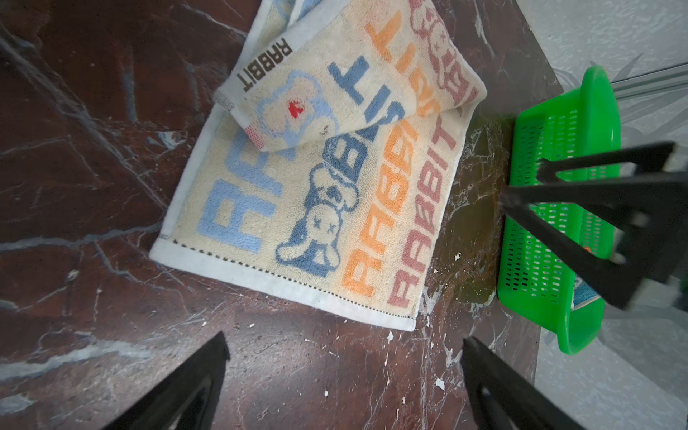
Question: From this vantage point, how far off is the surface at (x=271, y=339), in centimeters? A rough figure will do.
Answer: 18 centimeters

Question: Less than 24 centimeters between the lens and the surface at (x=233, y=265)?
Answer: yes

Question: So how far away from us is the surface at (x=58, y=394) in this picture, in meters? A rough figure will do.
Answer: 0.12 meters

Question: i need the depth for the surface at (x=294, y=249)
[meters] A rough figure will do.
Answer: 0.19 meters

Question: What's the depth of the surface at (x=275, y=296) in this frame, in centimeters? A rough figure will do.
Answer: 18 centimeters

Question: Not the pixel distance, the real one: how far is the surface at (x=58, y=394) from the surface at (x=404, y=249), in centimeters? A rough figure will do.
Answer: 25 centimeters

